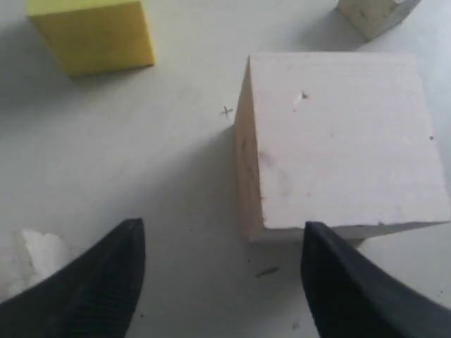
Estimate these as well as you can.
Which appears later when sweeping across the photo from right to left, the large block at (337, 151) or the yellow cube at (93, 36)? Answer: the yellow cube
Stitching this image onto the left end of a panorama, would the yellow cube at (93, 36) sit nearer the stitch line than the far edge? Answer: no
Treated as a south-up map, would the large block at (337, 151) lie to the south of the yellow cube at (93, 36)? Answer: no
